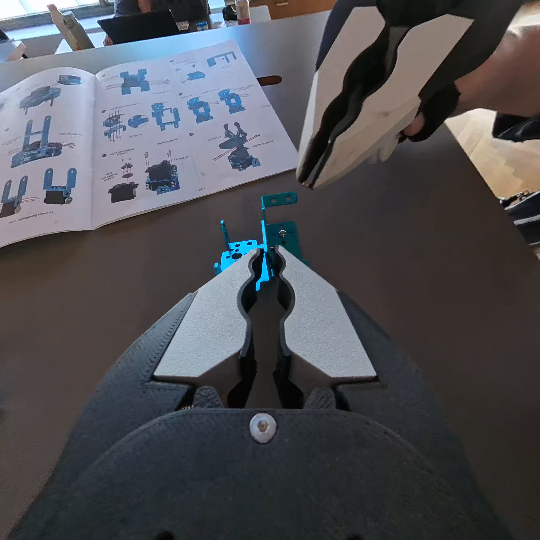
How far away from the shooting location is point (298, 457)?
0.150 feet

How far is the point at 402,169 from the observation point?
21.1 cm

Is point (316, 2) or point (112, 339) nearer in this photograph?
point (112, 339)

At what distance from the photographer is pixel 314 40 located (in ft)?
1.058

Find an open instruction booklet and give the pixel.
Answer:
[131, 131]

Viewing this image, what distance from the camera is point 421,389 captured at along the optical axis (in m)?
0.061

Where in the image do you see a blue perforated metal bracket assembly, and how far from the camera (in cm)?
[281,233], 16.7 cm

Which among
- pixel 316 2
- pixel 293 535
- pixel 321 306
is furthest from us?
pixel 316 2

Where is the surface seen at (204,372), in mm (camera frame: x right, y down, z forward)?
(-19, 30, 65)

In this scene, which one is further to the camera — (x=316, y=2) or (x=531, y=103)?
(x=316, y=2)

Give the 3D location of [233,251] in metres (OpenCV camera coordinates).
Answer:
(-0.027, -0.013, 0.165)

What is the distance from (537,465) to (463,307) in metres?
0.085

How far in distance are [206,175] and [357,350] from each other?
21.6 cm

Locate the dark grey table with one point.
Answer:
[394,306]

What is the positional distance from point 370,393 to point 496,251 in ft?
0.615

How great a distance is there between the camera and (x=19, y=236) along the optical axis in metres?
0.198

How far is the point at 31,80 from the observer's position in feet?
0.998

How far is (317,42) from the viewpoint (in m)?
0.318

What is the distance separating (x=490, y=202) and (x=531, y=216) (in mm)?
30

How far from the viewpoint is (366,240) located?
0.602 feet
